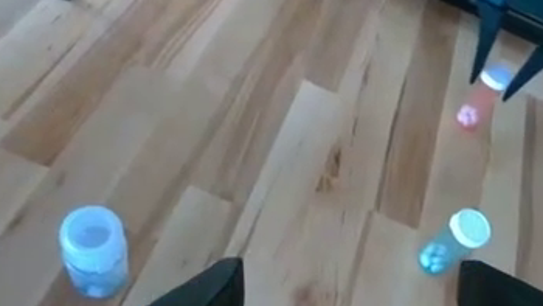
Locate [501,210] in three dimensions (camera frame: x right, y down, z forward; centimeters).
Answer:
(20.1, 5.0, 41.9)

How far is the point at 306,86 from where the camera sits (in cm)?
45.1

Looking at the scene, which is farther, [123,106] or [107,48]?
[107,48]

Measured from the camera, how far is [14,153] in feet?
1.173

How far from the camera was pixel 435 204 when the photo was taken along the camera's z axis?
0.408 m

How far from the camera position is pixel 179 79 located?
0.424 m

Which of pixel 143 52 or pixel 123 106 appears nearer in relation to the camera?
pixel 123 106

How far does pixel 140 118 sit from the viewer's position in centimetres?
39.5

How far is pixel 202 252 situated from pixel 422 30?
343mm

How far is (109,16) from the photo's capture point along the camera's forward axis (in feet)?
1.464

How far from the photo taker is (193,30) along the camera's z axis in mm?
459

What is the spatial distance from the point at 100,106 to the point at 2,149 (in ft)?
0.239

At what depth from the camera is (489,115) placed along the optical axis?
0.483 meters

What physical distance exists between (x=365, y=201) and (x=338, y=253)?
0.054m

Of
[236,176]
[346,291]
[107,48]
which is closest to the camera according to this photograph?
[346,291]

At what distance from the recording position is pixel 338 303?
0.342m

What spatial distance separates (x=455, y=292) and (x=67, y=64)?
1.134ft

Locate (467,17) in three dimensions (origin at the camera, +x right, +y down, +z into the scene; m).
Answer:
(0.222, -0.152, 0.564)

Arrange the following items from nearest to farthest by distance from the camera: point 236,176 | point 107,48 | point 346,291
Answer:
point 346,291 → point 236,176 → point 107,48

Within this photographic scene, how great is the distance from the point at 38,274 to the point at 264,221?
0.149 meters

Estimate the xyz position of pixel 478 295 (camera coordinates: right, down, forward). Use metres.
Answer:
(0.039, 0.027, 0.090)

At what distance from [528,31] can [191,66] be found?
383mm
